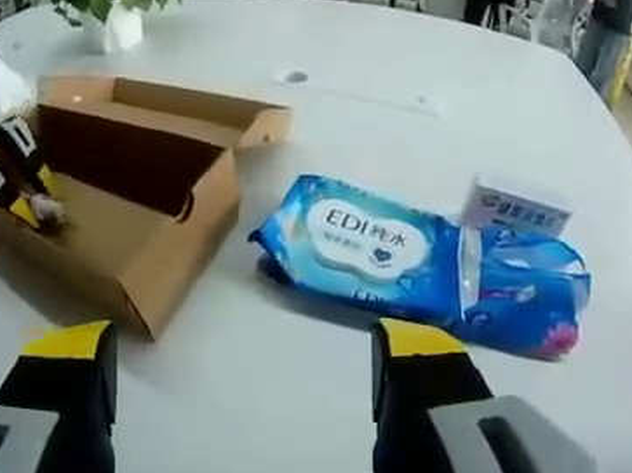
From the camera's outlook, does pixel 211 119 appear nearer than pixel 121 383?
No

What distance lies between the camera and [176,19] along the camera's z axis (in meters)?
0.80

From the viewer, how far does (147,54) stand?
63.6 cm

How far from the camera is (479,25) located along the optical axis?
217.2 cm

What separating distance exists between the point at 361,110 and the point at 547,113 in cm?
37.7

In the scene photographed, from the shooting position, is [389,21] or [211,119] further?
[389,21]

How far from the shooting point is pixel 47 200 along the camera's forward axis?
1.004 feet

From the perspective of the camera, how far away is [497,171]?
1.441 ft

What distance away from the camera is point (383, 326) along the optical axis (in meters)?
0.11

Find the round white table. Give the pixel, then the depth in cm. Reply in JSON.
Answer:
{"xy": [378, 127], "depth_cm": 48.7}

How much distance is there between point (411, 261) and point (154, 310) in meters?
0.21

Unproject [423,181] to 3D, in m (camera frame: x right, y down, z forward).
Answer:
(0.129, -0.060, 0.419)

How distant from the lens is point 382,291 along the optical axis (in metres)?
0.28

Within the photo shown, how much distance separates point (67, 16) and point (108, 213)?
2.154 ft

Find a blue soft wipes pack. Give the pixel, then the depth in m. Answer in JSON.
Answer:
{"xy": [422, 259], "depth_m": 0.304}

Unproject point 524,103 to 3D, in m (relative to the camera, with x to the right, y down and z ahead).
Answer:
(0.403, -0.219, 0.574)

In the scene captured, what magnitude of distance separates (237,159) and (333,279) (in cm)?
21.5

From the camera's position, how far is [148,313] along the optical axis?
250 mm

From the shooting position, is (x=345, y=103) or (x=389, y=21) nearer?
(x=345, y=103)
